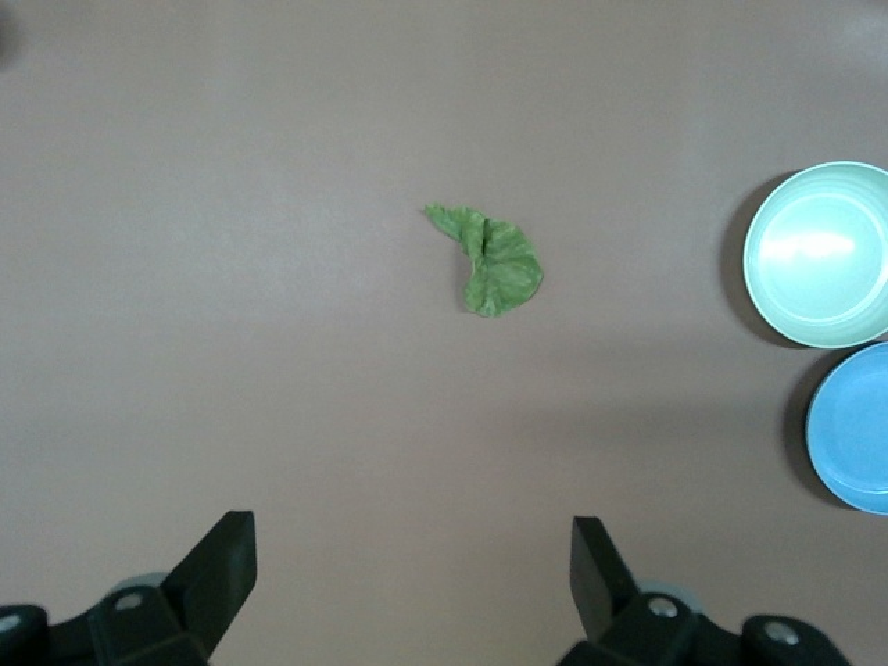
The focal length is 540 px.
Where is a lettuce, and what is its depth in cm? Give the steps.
Location: (489, 260)
Edges: (468, 207), (513, 309)
Size in the image = sqrt((513 - 468)^2 + (309 - 207)^2) = 111 px
Physical size: about 12.2 cm
Distance from the camera = focal length * physical size / size in the image = 540 * 12.2 / 111 = 59.4 cm
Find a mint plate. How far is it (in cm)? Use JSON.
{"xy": [819, 254], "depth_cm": 57.8}
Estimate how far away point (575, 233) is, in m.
0.593
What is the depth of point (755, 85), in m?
0.576
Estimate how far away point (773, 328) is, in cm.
59.8
